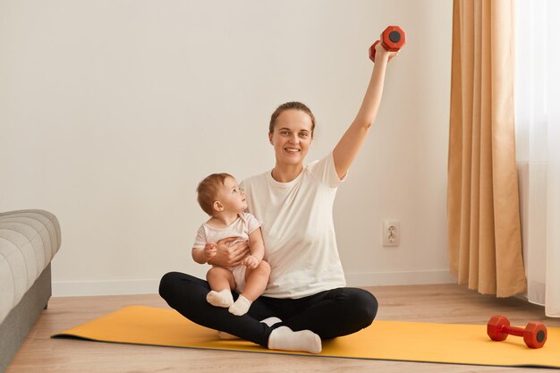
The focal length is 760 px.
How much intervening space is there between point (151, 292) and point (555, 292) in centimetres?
173

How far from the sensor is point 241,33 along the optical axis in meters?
3.52

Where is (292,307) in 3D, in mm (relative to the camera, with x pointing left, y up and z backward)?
(-37, -370, -2332)

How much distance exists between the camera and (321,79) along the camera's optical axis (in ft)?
11.8

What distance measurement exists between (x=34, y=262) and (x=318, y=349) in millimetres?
835

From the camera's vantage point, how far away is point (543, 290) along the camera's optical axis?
2.79m

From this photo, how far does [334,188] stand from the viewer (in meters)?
2.40

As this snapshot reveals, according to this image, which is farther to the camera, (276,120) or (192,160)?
(192,160)

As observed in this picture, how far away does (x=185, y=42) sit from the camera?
3467mm

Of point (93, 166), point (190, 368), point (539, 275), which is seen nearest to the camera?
point (190, 368)

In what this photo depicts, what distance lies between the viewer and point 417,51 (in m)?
3.69

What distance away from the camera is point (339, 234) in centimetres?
364

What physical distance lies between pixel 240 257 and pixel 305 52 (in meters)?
1.53

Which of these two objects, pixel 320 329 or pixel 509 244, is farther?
pixel 509 244

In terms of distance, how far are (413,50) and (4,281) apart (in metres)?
2.52

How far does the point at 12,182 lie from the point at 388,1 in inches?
75.8

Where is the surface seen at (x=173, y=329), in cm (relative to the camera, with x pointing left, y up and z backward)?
(36, -48, -255)

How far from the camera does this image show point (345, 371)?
6.63ft

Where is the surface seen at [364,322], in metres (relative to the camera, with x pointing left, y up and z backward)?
(-0.24, -0.39, -2.19)

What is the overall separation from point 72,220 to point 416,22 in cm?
186

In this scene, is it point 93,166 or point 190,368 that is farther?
point 93,166

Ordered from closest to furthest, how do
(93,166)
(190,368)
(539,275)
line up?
(190,368) < (539,275) < (93,166)

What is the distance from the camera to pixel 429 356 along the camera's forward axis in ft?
7.06
